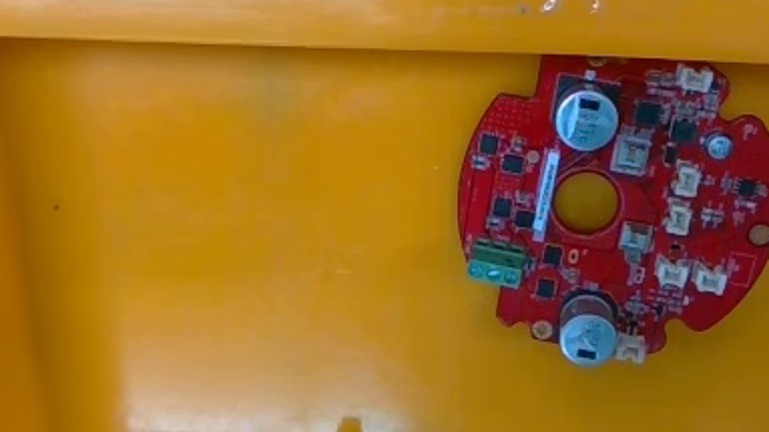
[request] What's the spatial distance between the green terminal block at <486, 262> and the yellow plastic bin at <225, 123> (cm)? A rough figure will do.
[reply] 8 cm.
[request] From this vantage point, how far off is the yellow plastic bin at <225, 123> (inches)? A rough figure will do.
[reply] 9 in.
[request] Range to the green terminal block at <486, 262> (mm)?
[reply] 225 mm.
